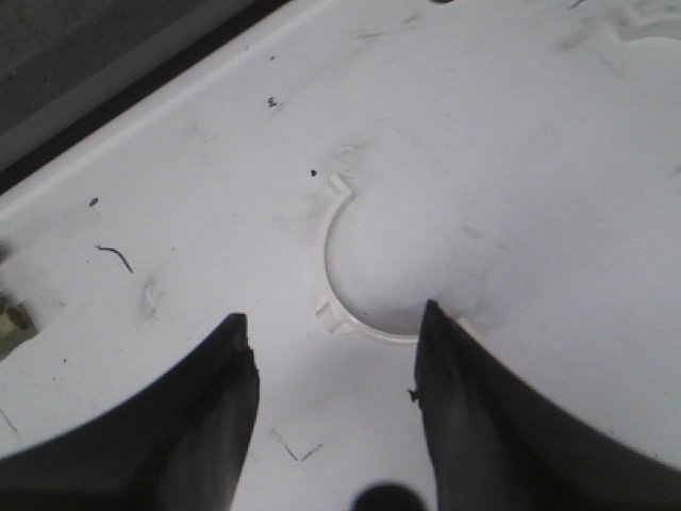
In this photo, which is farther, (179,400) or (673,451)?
(673,451)

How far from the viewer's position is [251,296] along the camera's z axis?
35.5 centimetres

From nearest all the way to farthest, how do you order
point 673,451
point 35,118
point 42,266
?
point 673,451, point 35,118, point 42,266

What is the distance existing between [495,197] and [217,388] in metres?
0.30

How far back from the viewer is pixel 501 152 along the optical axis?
36.7 cm

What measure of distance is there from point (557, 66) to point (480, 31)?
2.39 inches

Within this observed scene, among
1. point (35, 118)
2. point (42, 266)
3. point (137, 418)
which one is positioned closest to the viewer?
point (137, 418)

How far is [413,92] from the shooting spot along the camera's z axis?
0.38 meters

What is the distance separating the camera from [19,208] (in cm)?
37.7

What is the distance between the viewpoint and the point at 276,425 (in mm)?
336

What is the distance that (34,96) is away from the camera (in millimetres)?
322

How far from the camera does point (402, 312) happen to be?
0.35 m

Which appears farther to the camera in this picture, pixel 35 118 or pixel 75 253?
pixel 75 253

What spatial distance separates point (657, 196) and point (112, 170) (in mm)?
380

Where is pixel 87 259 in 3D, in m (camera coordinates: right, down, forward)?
(-0.177, 0.019, 0.367)

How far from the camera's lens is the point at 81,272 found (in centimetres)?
36.5

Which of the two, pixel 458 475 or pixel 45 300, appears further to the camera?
pixel 45 300

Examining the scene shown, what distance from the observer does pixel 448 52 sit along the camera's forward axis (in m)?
0.39

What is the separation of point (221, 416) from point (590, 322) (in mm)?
309

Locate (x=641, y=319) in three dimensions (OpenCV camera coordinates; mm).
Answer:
(192, 57, 338)

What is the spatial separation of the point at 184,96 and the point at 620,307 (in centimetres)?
33.6

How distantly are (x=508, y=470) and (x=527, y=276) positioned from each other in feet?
0.96

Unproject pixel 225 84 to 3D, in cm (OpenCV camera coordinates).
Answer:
(-8.7, -10.9, 39.0)
